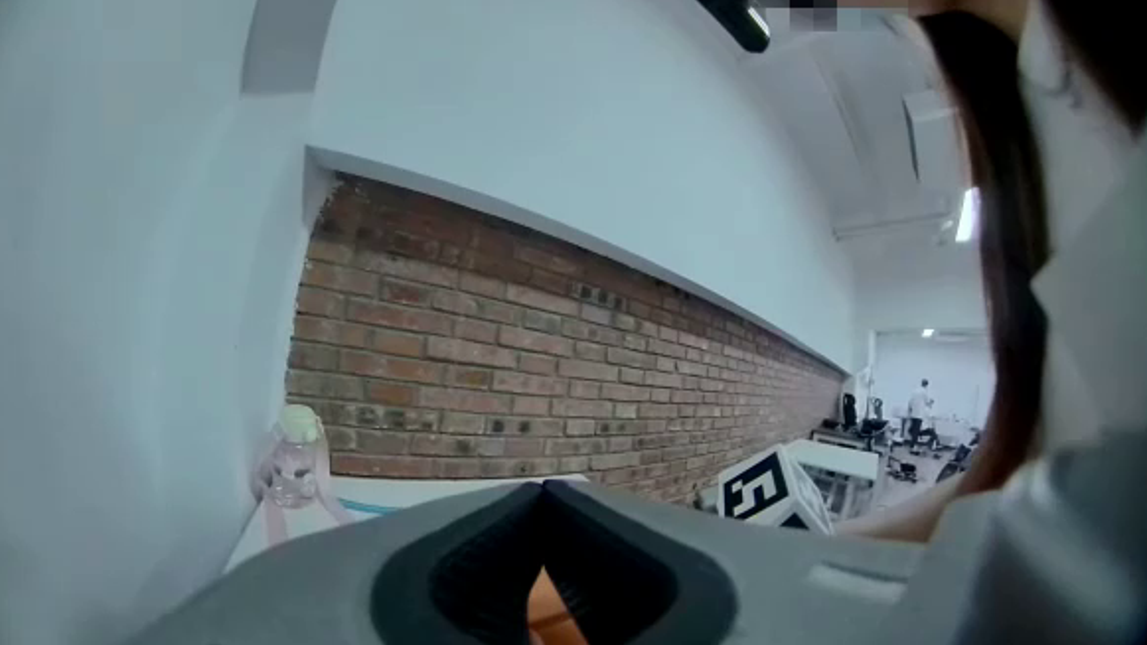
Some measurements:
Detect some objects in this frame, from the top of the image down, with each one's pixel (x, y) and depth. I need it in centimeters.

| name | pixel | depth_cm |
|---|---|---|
| clear plastic bottle | [293, 464] | 41.2 |
| white cube with black marker | [770, 488] | 16.3 |
| white table | [342, 501] | 48.3 |

